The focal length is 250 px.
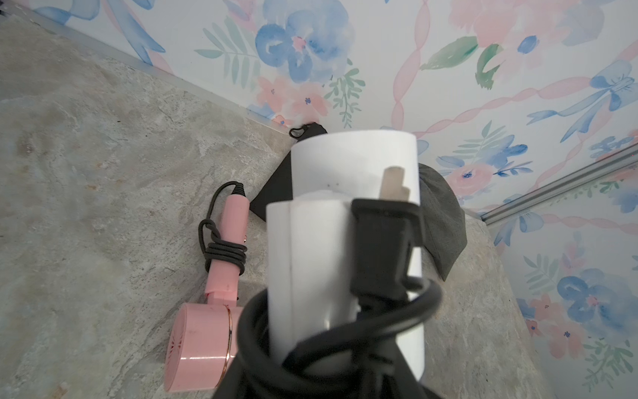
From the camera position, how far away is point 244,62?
1.362 ft

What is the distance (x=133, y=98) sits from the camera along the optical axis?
346mm

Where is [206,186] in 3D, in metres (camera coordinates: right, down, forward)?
(-0.158, -0.017, 0.348)

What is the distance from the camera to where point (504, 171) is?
0.680m

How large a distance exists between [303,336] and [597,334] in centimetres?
89.8

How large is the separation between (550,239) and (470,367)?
484mm

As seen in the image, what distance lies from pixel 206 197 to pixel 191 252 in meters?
0.074

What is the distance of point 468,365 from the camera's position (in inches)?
18.91

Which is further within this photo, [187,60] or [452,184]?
[452,184]

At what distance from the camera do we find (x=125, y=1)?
340 mm

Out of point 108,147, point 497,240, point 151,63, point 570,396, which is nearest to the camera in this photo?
point 108,147

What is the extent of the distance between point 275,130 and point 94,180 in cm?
28.2

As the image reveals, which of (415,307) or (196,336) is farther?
(196,336)

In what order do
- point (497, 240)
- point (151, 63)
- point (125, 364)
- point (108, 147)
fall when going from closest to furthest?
point (125, 364), point (108, 147), point (151, 63), point (497, 240)

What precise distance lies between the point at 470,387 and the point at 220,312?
18.99 inches

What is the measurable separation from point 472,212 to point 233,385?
3.011ft

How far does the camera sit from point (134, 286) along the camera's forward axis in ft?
0.846

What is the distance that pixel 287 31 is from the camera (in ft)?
1.253

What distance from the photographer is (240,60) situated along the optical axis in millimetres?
412

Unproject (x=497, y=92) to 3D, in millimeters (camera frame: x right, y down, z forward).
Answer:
(345, -194, 485)

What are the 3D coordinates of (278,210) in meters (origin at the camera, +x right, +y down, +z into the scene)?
(-0.012, 0.003, 0.074)

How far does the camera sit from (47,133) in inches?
10.77

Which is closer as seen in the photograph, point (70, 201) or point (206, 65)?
point (70, 201)
